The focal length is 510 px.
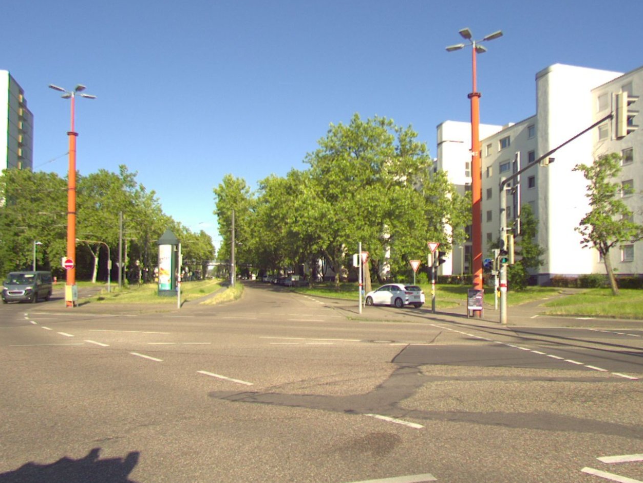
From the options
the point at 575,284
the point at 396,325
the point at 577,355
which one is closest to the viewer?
the point at 577,355

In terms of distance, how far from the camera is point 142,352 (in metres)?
11.6

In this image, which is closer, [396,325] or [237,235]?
[396,325]

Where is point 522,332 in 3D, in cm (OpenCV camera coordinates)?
(715, 313, 1812)

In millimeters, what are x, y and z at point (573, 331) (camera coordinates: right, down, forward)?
(9125, 3170, 18443)

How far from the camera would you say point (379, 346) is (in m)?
13.4

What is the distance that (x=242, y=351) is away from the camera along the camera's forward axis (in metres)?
11.9

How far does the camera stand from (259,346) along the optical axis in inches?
513

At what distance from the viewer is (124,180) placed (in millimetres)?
58502

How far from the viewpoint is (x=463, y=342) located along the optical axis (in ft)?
45.4

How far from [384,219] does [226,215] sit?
68.8ft

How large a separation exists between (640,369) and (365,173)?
37.3m

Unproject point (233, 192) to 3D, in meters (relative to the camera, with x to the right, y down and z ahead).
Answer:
(-10.24, -5.57, 59.82)

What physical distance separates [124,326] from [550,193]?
4107 centimetres

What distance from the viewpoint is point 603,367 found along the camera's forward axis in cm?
900

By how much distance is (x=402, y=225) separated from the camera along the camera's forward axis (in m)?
42.6

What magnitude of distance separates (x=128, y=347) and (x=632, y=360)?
37.0ft

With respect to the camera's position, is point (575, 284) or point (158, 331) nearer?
point (158, 331)

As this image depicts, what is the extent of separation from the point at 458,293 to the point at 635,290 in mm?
16106

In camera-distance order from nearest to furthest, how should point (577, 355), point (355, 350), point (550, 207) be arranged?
point (577, 355), point (355, 350), point (550, 207)

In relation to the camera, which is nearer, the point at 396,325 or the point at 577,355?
the point at 577,355

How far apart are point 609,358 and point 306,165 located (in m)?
46.0

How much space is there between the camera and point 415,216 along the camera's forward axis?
42.9 meters
